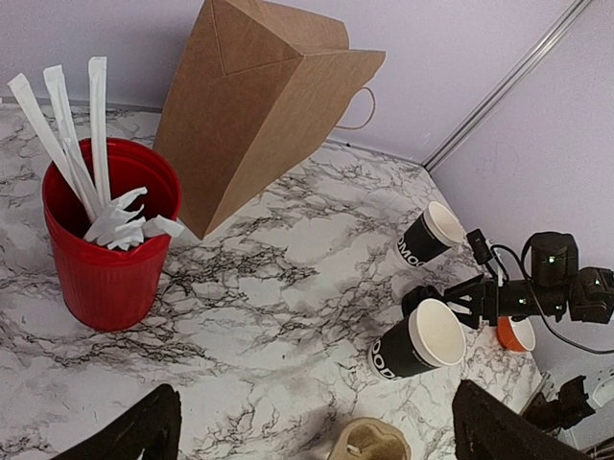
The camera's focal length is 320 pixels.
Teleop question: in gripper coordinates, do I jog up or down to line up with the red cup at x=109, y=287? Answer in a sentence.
Move the gripper down.

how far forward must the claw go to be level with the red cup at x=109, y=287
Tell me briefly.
Still 10.6 centimetres.

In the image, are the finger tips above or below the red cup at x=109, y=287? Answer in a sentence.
The finger tips appear below the red cup at x=109, y=287 in the image.

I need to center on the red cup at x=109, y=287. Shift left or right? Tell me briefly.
Left.

